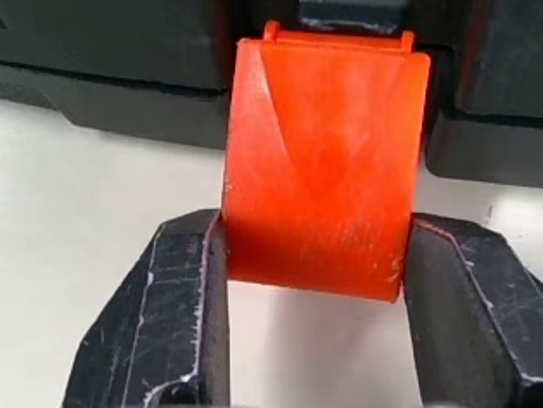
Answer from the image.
> Does a 50 mm opening suffice to grasp the small orange latch across its width? True or false?
true
